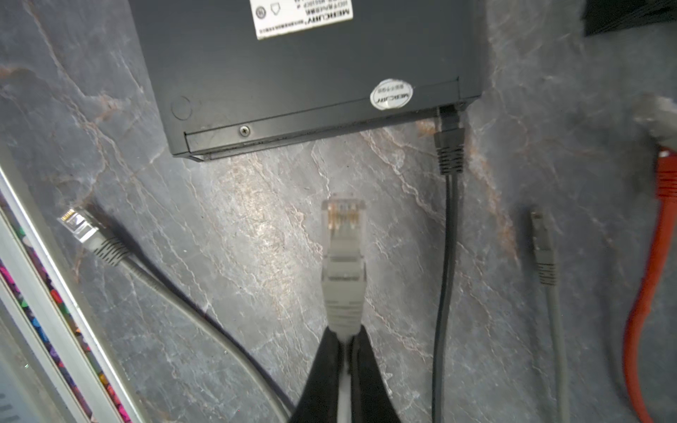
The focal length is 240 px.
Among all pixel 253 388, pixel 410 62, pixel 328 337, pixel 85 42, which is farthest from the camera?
pixel 253 388

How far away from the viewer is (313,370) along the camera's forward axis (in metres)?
0.071

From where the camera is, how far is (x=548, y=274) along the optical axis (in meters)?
0.138

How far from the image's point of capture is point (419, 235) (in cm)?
15.1

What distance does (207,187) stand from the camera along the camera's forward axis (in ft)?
0.504

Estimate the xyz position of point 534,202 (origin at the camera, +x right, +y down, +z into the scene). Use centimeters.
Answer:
(11.6, 0.0, 14.3)

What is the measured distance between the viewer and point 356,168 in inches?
5.73

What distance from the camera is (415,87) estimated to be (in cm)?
11.3

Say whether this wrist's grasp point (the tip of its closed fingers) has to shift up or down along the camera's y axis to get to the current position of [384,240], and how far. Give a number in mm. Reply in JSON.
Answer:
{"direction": "up", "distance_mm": 28}

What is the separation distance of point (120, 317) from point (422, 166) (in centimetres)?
23.8

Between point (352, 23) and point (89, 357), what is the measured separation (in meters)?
0.296

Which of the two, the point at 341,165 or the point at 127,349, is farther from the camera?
the point at 127,349

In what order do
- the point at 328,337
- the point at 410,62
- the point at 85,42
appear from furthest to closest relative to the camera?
1. the point at 85,42
2. the point at 410,62
3. the point at 328,337

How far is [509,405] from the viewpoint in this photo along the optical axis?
0.563 ft

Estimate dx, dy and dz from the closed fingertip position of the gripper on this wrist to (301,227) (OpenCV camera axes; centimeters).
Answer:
(-2.5, -3.6, 6.0)

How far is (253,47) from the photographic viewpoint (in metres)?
0.113

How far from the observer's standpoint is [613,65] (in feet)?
0.419

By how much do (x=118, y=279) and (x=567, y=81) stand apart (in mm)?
309

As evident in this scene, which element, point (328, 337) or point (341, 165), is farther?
point (341, 165)

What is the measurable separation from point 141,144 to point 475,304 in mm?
237

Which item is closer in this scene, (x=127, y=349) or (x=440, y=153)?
(x=440, y=153)

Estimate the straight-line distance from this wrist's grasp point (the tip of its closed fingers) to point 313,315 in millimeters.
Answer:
78

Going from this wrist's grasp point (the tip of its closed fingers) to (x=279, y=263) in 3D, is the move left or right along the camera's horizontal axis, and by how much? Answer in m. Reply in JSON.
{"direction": "left", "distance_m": 0.041}

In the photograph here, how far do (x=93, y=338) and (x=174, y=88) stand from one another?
0.201m

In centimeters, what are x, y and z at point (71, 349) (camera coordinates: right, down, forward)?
(-21.6, 10.9, 18.9)

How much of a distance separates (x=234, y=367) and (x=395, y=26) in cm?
23.0

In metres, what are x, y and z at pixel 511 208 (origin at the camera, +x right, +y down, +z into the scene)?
(0.103, 0.003, 0.145)
